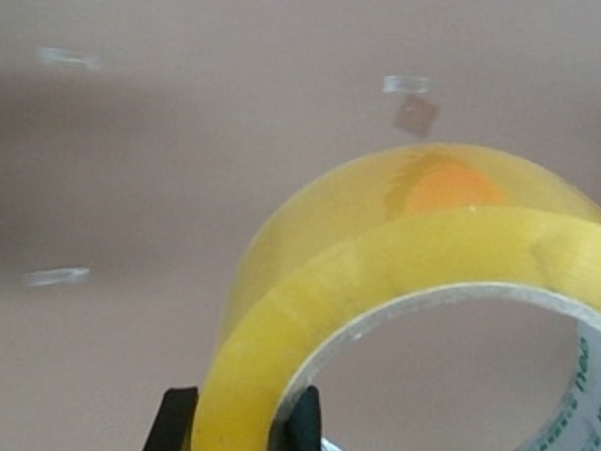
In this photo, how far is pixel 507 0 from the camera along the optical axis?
1.561 ft

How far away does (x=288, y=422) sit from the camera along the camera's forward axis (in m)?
0.144

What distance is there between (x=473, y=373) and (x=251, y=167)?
0.943 ft

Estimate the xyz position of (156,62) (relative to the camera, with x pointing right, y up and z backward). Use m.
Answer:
(-0.081, 0.091, -0.395)

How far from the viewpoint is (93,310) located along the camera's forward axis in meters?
0.441

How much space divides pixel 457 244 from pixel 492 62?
1.302 ft

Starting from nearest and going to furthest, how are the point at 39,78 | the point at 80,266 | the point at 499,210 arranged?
1. the point at 499,210
2. the point at 39,78
3. the point at 80,266

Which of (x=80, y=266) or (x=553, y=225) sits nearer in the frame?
(x=553, y=225)

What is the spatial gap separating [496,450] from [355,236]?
0.597 m

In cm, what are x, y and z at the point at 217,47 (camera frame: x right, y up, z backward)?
(-4.7, 10.3, -40.6)

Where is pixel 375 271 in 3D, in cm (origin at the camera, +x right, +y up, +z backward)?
(1.3, -0.8, -12.9)

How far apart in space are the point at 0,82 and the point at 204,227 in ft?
0.489

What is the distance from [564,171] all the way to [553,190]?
448 mm

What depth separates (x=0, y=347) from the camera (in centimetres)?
42.6

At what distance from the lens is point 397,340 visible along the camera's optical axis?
0.559 m

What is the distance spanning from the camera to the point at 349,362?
0.547 meters

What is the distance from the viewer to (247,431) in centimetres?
14.0

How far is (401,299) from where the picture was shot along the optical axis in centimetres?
13.1

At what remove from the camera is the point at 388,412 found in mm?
587

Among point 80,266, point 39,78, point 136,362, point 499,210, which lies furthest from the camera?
point 136,362

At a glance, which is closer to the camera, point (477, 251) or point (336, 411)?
point (477, 251)

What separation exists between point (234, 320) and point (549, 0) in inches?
17.14

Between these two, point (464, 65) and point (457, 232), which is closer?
point (457, 232)
